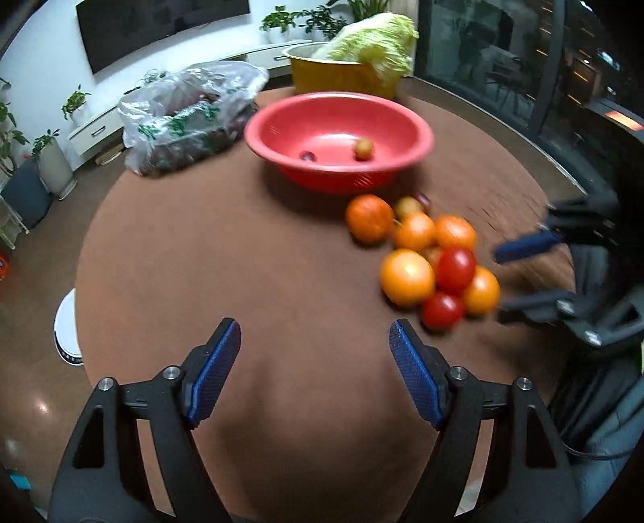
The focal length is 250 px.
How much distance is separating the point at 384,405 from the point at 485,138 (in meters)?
0.454

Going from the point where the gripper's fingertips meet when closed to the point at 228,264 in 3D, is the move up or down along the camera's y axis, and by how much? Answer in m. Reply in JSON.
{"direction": "up", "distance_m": 0.029}

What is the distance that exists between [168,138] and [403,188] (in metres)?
0.295

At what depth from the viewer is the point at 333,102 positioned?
29.1cm

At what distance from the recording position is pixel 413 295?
0.154 m

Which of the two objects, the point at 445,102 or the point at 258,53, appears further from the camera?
the point at 445,102

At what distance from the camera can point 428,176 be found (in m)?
0.262

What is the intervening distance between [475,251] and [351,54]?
1.088 feet

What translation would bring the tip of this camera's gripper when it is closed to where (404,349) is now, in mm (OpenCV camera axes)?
(38, 4, -36)

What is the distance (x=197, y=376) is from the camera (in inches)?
2.78

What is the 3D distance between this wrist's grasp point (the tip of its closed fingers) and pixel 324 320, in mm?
45

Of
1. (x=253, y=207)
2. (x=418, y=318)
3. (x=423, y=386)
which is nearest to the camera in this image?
(x=423, y=386)

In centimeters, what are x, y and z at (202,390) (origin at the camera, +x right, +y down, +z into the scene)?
(-3.7, 4.4, 6.8)

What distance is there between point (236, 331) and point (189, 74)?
0.466m

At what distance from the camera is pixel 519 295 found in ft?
0.550

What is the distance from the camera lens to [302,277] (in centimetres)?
19.5

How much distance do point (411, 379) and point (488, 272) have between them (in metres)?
0.121

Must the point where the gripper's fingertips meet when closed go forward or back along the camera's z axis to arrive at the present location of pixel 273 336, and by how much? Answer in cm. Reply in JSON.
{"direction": "forward", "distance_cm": 3.7}

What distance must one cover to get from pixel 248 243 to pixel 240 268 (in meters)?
0.025

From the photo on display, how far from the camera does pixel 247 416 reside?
136mm

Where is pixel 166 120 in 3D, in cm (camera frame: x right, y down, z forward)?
(-18.8, -17.3, 23.7)

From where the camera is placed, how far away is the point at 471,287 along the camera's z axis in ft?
0.490

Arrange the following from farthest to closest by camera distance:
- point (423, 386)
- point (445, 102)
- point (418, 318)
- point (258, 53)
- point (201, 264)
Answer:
point (445, 102) → point (258, 53) → point (201, 264) → point (418, 318) → point (423, 386)

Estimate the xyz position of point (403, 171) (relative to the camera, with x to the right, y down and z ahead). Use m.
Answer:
(0.103, -0.101, 0.266)

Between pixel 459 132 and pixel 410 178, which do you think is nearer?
pixel 410 178

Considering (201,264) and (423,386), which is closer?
(423,386)

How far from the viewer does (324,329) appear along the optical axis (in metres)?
0.170
